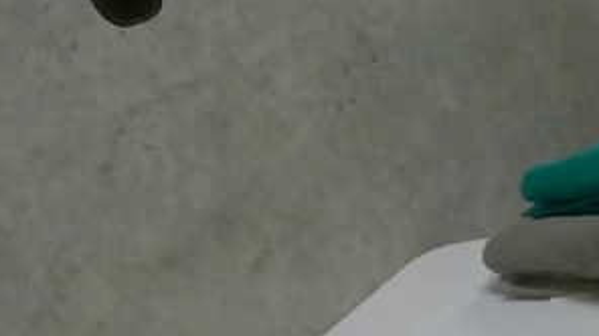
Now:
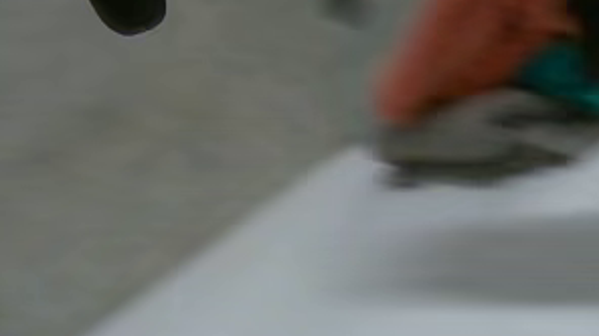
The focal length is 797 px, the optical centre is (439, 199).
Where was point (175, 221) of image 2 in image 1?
[280, 321]
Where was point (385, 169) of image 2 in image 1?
[495, 278]
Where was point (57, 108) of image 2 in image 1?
[185, 214]
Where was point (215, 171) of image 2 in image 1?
[314, 272]
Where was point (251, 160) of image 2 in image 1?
[344, 262]
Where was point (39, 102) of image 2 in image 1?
[170, 209]
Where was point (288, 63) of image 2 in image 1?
[374, 170]
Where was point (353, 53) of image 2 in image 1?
[427, 159]
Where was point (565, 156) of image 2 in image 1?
out of view
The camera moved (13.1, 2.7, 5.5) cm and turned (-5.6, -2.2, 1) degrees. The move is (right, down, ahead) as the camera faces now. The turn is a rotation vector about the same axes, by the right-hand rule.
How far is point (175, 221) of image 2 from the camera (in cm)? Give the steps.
Same point in image 1: (280, 321)
Lens distortion: small
Corrected for the turn = (280, 321) rotated by (5.6, 2.2, -1) degrees = (315, 244)
Disparity in x = 315 - 175 = 140 px
Pixels from centre = 315 - 439 = -124 px
Depth = (focal length * move right - pixels from centre * move ahead) / disparity = (797 * 13.1 - (-124) * 5.5) / 140 = (10440.7 - (-682)) / 140 = 11122.7 / 140 = 79.4 cm
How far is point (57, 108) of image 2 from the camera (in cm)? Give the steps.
Same point in image 1: (185, 214)
Lens distortion: small
Corrected for the turn = (185, 214) rotated by (5.6, 2.2, -1) degrees = (217, 140)
Disparity in x = 217 - 57 = 160 px
Pixels from centre = 217 - 439 = -222 px
Depth = (focal length * move right - pixels from centre * move ahead) / disparity = (797 * 13.1 - (-222) * 5.5) / 160 = (10440.7 - (-1221)) / 160 = 11661.7 / 160 = 72.9 cm
